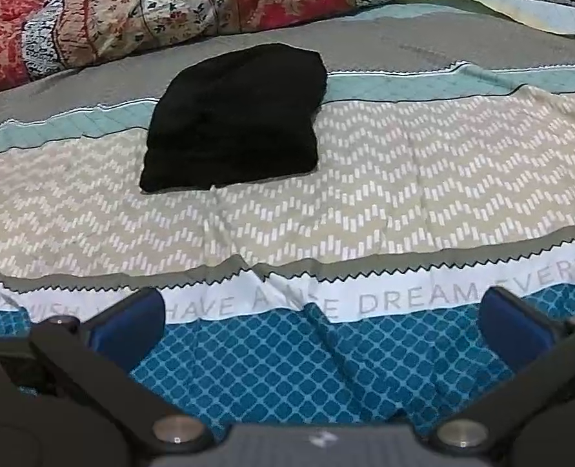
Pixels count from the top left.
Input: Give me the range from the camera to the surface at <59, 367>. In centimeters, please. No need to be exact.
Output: 7
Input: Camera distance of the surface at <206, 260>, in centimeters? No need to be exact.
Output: 42
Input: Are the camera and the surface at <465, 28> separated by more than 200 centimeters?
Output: Nope
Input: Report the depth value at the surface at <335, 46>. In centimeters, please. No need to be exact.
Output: 72
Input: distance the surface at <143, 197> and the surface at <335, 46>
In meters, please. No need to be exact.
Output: 0.41
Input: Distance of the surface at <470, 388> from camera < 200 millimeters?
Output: Nope
